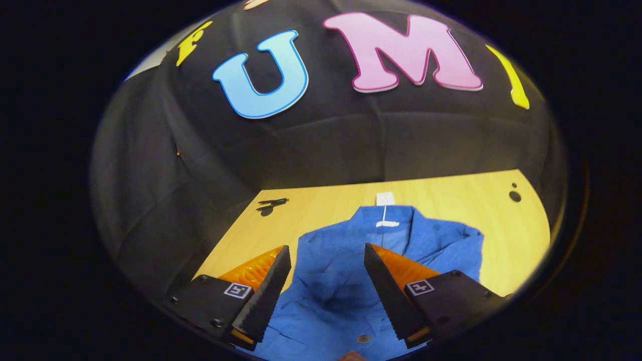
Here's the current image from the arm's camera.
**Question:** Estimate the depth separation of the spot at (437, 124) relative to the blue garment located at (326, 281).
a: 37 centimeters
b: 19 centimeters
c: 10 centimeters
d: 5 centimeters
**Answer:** d

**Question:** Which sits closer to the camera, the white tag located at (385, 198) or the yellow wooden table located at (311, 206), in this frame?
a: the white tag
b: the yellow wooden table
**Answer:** a

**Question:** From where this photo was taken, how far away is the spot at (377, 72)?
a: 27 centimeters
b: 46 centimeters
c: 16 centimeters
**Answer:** a

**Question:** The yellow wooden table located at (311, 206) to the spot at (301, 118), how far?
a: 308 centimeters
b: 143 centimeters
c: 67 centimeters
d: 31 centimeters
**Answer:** d

